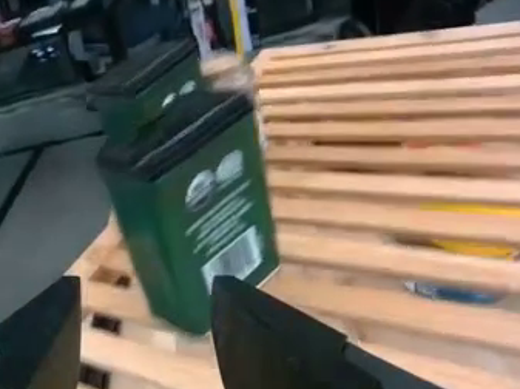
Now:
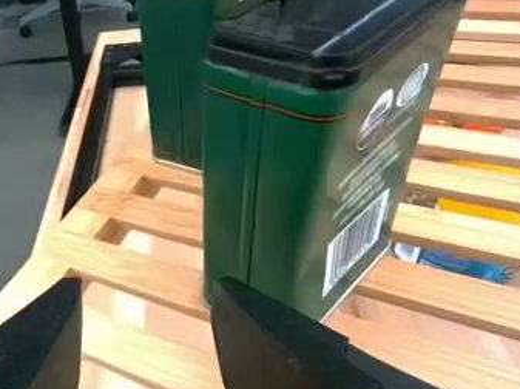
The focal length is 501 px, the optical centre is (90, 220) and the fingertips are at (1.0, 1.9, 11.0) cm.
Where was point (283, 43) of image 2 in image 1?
[128, 159]
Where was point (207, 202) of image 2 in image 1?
[132, 251]
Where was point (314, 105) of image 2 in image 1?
[145, 190]
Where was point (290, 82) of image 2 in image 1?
[130, 180]
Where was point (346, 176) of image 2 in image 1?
[192, 226]
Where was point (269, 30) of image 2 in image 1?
[123, 151]
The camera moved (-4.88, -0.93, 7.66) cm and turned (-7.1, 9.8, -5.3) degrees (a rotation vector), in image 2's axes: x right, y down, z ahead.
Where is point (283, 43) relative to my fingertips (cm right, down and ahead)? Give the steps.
In image 1: (128, 159)
Lens distortion: small
Without the rotation = (128, 159) rotated by (7.1, -9.8, 5.3) degrees = (51, 94)
Shift in x = 51 - 283 = -232 px
Pixels from centre = 51 - 90 = -39 px
Depth = (focal length · move right - pixels from centre · move ahead) / shift = (501 · (-4.88) - (-39) · 7.66) / (-232) = (-2444.88 - (-298.74)) / (-232) = -2146.14 / (-232) = 9.3 cm
Right of the camera = (x - centre x) · depth / focal length = (283 - 90) · 9.3 / 501 = 3.6 cm
Down from the camera = (y - centre y) · depth / focal length = (43 - 220) · 9.3 / 501 = -3.3 cm
From the fingertips = (right, down, depth) - fingertips = (3.6, -3.3, 9.3) - (1.0, 1.9, 11.0) = (2.6, -5.2, -1.7) cm
If I closed now, would that point be between the fingertips? no
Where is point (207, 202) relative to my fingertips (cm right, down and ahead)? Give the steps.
In image 1: (132, 251)
Lens distortion: small
Without the rotation = (132, 251) rotated by (7.1, -9.8, 5.3) degrees = (46, 189)
Shift in x = 46 - 207 = -161 px
Pixels from centre = 46 - 90 = -44 px
Depth = (focal length · move right - pixels from centre · move ahead) / shift = (501 · (-4.88) - (-44) · 7.66) / (-161) = (-2444.88 - (-337.04)) / (-161) = -2107.84 / (-161) = 13.1 cm
Right of the camera = (x - centre x) · depth / focal length = (207 - 90) · 13.1 / 501 = 3.1 cm
Down from the camera = (y - centre y) · depth / focal length = (202 - 220) · 13.1 / 501 = -0.5 cm
From the fingertips = (right, down, depth) - fingertips = (3.1, -0.5, 13.1) - (1.0, 1.9, 11.0) = (2.1, -2.4, 2.1) cm
If I closed now, would that point be between the fingertips? no
